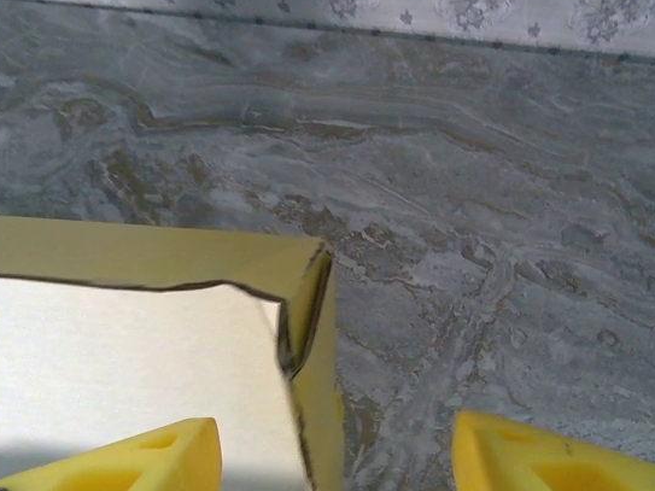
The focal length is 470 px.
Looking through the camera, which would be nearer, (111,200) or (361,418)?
(361,418)

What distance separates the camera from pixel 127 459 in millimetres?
72

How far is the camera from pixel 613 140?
392 millimetres

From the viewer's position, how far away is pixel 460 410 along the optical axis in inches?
11.96

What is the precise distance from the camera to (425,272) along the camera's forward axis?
347mm

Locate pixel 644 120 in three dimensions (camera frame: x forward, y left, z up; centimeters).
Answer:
(40.1, -27.2, 10.7)

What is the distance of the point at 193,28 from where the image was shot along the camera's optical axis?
464 millimetres

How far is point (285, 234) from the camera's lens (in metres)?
0.36

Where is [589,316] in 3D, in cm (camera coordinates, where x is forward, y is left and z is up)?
(32.8, -18.5, -5.1)

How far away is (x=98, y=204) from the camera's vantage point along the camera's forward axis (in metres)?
0.38

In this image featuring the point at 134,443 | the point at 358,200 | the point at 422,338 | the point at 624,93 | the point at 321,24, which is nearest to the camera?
the point at 134,443

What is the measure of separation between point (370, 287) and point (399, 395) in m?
0.08

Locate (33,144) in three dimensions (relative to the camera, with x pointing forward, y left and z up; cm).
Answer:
(41.1, 25.5, 8.8)

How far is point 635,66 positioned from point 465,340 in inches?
12.22

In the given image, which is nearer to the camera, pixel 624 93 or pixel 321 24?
pixel 624 93

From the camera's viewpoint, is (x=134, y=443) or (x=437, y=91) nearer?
(x=134, y=443)

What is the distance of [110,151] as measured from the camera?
405mm

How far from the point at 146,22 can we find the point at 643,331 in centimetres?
51.0

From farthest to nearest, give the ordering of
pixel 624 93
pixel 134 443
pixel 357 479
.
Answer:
pixel 624 93
pixel 357 479
pixel 134 443

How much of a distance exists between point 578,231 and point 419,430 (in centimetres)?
19.5

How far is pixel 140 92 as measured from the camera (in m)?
0.43

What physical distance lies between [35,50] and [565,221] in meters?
0.51

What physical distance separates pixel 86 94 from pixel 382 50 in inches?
10.87
